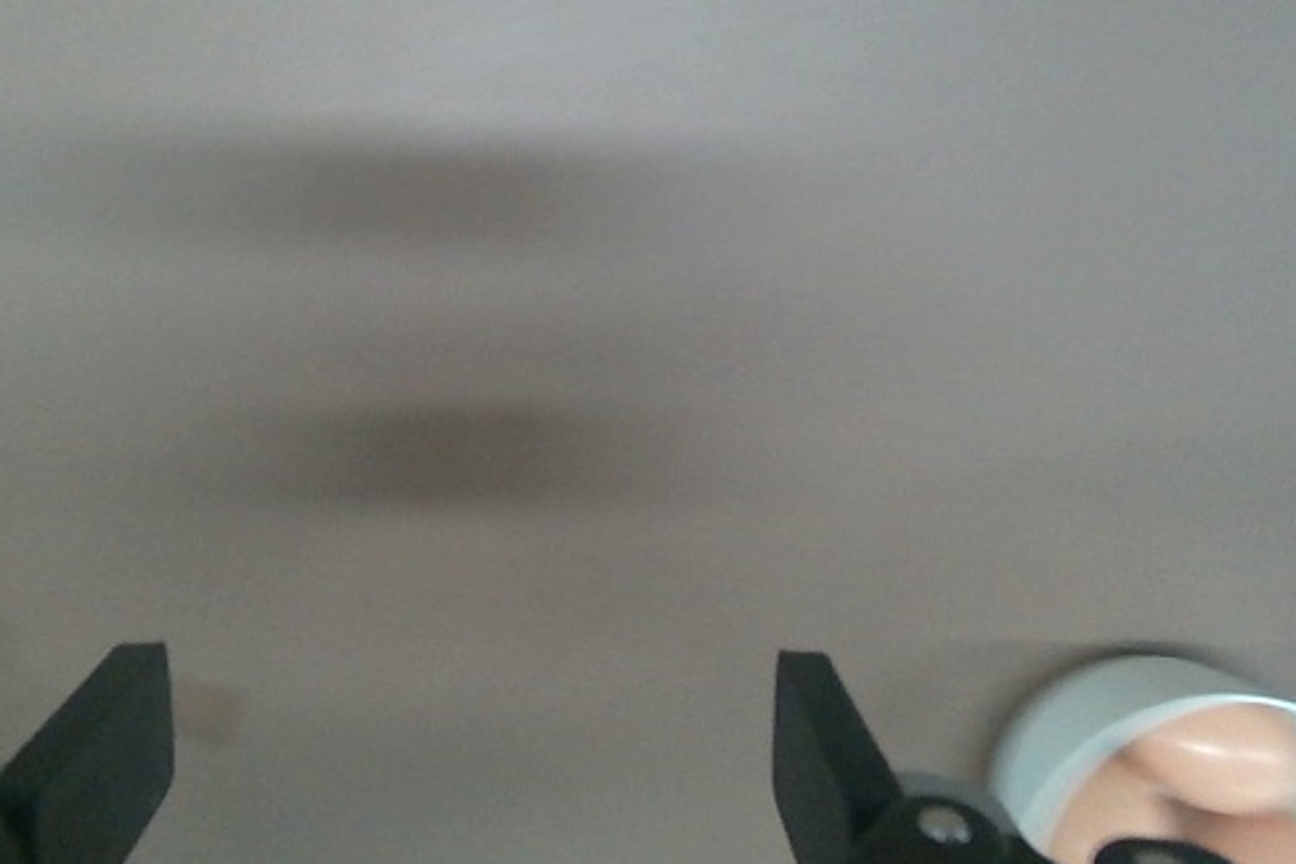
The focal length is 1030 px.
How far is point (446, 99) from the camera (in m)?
0.31
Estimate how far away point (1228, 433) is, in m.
0.34
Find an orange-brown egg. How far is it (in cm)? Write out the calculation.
Position in the image: (1231, 759)
Endpoints: (1216, 706), (1216, 812)
Apparent span = 812 − 706 = 106 px
Actual span ≈ 3.5 cm
Distance from the camera = focal length × actual span ÷ apparent span = 1030 × 3.5 ÷ 106 = 34.0 cm
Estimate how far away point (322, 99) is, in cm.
31.3
